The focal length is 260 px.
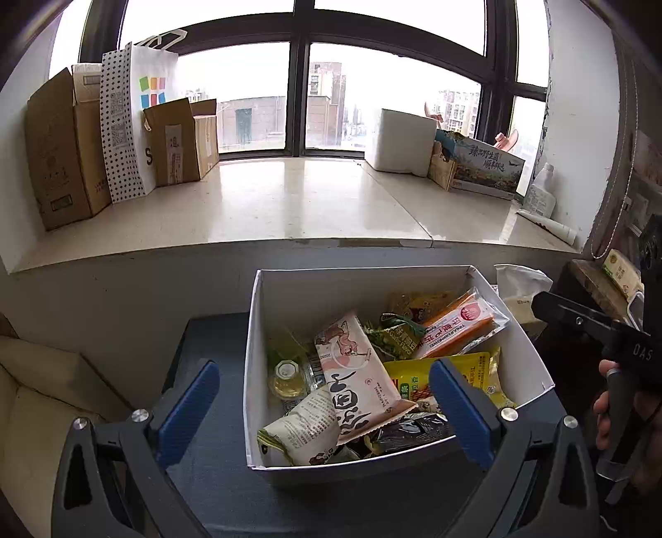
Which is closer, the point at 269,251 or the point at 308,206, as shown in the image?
the point at 269,251

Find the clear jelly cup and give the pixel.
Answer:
(284, 379)

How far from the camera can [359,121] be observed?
718mm

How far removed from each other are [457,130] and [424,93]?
0.202 metres

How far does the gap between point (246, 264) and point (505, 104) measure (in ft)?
3.463

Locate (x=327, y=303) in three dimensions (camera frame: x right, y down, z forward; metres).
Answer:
(0.001, 0.021, 0.312)

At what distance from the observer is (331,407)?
0.206 meters

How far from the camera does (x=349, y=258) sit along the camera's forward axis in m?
0.341

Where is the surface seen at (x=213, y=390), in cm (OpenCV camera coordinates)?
(-5.1, 4.6, 9.9)

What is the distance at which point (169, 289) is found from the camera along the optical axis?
12.84 inches

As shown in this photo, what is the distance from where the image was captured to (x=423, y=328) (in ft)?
0.951

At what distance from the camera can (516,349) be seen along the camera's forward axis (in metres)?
0.229

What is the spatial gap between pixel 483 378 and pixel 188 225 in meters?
0.435

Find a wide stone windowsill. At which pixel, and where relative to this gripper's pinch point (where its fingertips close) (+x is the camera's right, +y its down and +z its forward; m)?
[290,207], offset (-0.059, -0.163, 0.265)

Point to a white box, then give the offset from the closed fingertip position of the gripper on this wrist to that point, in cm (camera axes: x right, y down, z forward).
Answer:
(253,331), offset (-6.5, 0.5, 8.7)

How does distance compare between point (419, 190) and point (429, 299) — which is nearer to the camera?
point (429, 299)

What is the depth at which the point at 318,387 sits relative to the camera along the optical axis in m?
0.238

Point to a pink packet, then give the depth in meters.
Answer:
(356, 373), 0.226 meters

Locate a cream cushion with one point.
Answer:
(33,414)

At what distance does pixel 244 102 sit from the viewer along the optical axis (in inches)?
24.24

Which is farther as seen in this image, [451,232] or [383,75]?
[383,75]

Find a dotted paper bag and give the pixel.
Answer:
(133, 124)

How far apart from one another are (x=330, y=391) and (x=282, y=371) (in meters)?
0.068
